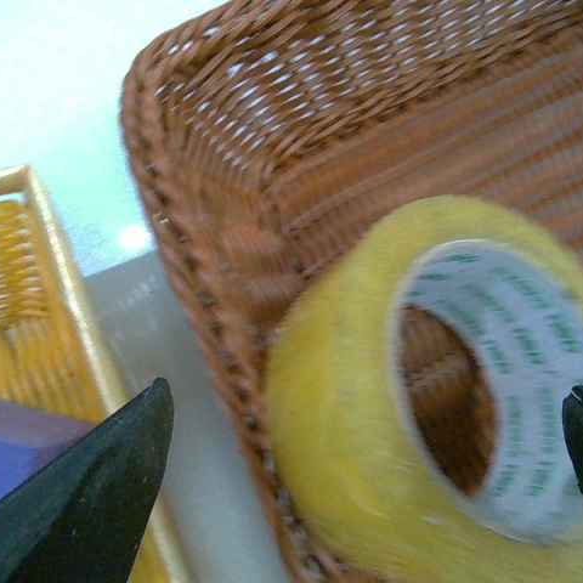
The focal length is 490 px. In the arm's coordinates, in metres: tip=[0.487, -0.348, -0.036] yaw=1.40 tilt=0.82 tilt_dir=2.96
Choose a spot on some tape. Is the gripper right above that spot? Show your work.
Tape: pixel (338, 418)
Where the gripper would land: (350, 408)
Error right in the picture ~ -0.003 m
Error up in the picture ~ -0.002 m
Picture right, in the arm's axes = (cos(yaw), sin(yaw)) = (cos(1.40), sin(1.40)) = (0.170, 0.985)
Picture up, in the arm's axes = (-sin(yaw), cos(yaw)) = (-0.985, 0.170)
Move = error right * picture right + error up * picture up = -0.003 * (0.170, 0.985) + (-0.002) * (-0.985, 0.170) = (0.001, -0.003) m
Target = tip + move = (0.487, -0.348) + (0.001, -0.003) = (0.488, -0.351) m
Distance to move = sqrt(0.001**2 + (-0.003)**2) = 0.003 m
Lined up (within 0.02 m)? 0.003 < 0.02, so yes
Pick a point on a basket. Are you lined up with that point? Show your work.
Basket: pixel (235, 157)
Where the gripper would land: (350, 408)
Error right in the picture ~ -0.046 m
Error up in the picture ~ 0.113 m
Picture right, in the arm's axes = (cos(yaw), sin(yaw)) = (cos(1.40), sin(1.40)) = (0.170, 0.985)
Picture up, in the arm's axes = (-sin(yaw), cos(yaw)) = (-0.985, 0.170)
Move = error right * picture right + error up * picture up = -0.046 * (0.170, 0.985) + 0.113 * (-0.985, 0.170) = (-0.119, -0.026) m
Target = tip + move = (0.487, -0.348) + (-0.119, -0.026) = (0.368, -0.374) m
Distance to move = sqrt((-0.119)**2 + (-0.026)**2) = 0.122 m
Lined up (within 0.02 m)? 0.122 >= 0.02, so no
